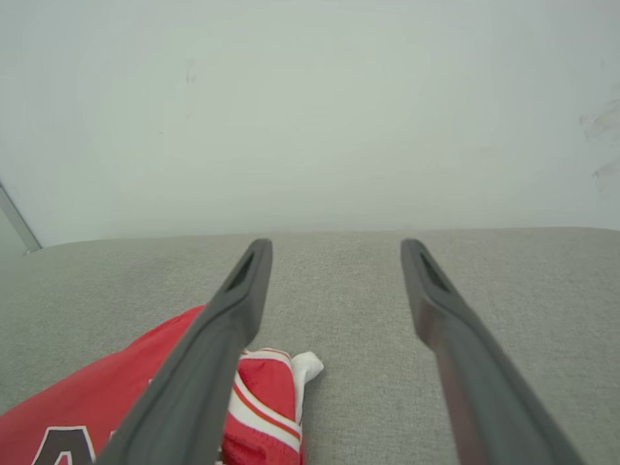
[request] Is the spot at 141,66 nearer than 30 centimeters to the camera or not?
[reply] No.
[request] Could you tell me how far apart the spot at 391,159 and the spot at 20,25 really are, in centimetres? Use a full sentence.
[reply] A straight line from the spot at 391,159 to the spot at 20,25 would be 80.8 centimeters long.
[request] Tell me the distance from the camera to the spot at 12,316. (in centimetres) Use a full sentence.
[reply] The camera is separated from the spot at 12,316 by 44.5 centimeters.
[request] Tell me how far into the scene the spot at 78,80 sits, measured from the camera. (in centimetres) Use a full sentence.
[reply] The distance between the lens and the spot at 78,80 is 69.0 centimeters.
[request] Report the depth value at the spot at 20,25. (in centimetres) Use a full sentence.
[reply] From the viewpoint of this photo, the spot at 20,25 is 66.0 centimeters away.
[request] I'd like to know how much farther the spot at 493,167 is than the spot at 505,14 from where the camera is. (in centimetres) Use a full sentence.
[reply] The additional distance from the camera to the spot at 493,167, beyond the spot at 505,14, is 10.9 centimeters.
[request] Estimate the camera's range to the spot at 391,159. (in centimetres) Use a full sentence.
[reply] Seen from the camera, the spot at 391,159 lies at a depth of 61.2 centimeters.
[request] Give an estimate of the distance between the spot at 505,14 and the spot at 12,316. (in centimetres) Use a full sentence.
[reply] The spot at 12,316 lies at a distance from the spot at 505,14 of about 83.7 centimeters.
